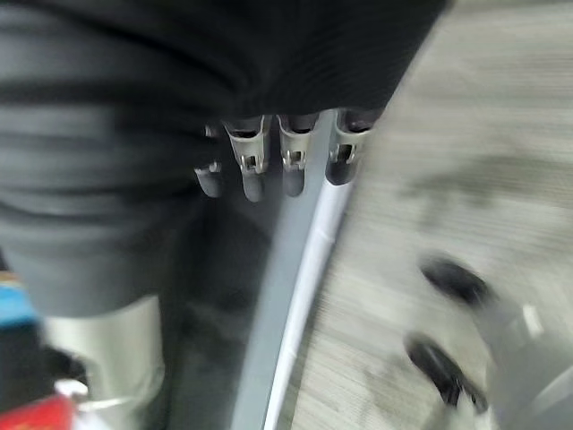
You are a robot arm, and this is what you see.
Input: i need the depth for pixel 362,380
Output: 0.671 m
Input: i need the depth for pixel 117,407
Output: 0.192 m
Input: i need the depth for pixel 317,76
Output: 0.072 m
Input: i need the depth for pixel 449,172
Output: 0.568 m
